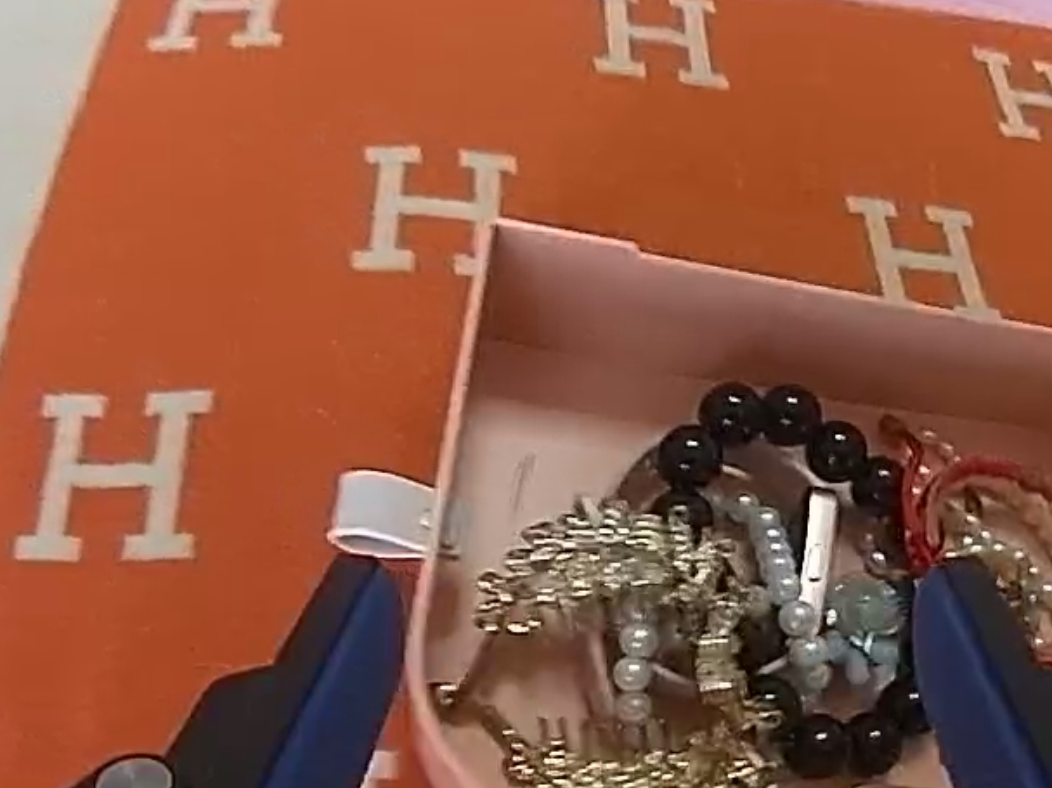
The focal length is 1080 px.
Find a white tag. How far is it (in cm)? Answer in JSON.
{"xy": [387, 520], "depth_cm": 24.0}
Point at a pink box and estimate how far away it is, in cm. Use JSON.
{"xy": [588, 347], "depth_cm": 30.1}
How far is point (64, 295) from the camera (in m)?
0.29
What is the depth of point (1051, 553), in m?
0.29
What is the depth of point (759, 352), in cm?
29.9
